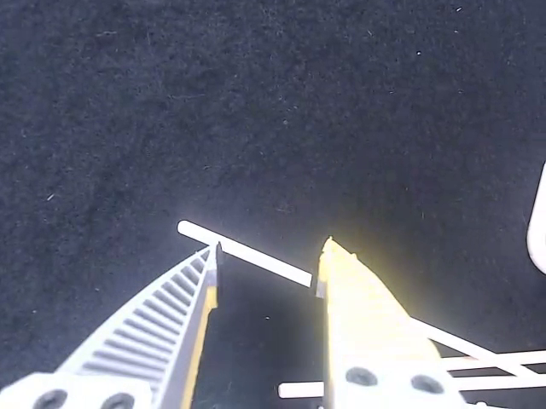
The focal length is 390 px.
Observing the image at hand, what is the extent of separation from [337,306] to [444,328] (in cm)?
11.6

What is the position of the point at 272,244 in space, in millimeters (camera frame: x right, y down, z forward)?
(4, 20, 173)

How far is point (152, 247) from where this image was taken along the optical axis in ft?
0.528

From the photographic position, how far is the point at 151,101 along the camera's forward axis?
0.167 m

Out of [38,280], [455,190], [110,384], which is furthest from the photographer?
[455,190]

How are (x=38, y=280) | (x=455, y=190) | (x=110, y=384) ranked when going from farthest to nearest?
(x=455, y=190)
(x=38, y=280)
(x=110, y=384)

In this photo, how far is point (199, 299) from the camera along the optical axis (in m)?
0.102

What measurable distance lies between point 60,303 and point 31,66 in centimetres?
9.6

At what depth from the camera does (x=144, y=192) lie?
16.3cm

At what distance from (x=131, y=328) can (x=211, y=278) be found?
0.031m

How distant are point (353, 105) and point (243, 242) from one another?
0.086 m

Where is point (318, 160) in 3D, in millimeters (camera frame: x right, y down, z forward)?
(26, -18, 182)

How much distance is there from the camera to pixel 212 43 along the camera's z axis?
0.579 ft

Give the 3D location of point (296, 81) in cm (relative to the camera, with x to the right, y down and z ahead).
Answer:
(1.6, -5.6, 18.4)

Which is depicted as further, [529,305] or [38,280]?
[529,305]

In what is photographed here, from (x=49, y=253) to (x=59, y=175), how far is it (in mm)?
31

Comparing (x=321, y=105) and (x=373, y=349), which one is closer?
(x=373, y=349)

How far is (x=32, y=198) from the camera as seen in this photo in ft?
0.502

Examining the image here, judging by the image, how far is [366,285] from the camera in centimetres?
11.0

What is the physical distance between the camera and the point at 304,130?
182 millimetres

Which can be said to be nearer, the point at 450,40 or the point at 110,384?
the point at 110,384

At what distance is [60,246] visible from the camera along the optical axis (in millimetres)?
153

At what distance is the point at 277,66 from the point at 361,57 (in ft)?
0.145
